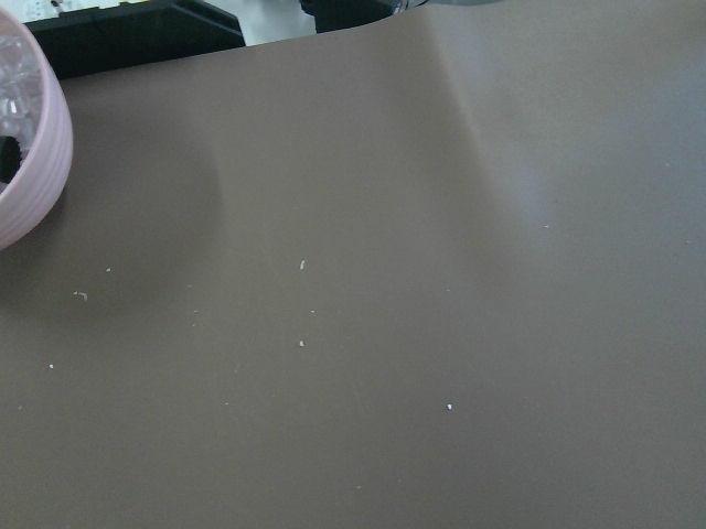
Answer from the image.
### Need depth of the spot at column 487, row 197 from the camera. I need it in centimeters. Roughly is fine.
around 40 centimeters

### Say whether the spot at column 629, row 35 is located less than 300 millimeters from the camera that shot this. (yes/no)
no

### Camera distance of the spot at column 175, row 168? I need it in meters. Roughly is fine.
around 0.41 meters

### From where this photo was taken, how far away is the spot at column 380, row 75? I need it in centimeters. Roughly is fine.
around 43 centimeters

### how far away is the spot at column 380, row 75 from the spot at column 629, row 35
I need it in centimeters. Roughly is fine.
around 22 centimeters

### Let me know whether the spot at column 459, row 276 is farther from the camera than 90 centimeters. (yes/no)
no

